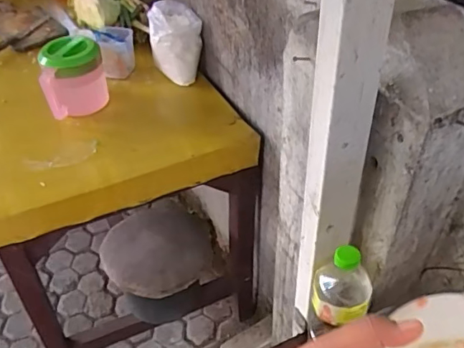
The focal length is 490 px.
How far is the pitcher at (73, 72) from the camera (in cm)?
115.2
